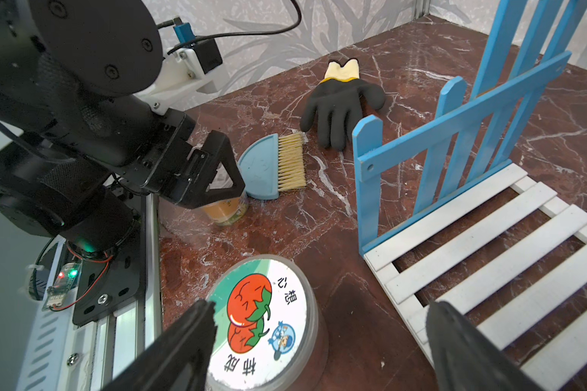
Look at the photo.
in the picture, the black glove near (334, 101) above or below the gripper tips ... above
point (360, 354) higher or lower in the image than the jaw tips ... lower
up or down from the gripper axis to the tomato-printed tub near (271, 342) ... down
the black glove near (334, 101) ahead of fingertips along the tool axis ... 36.1 cm
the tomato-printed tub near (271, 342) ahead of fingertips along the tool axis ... 3.7 cm
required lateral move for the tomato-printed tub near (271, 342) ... left
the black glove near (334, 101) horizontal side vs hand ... right
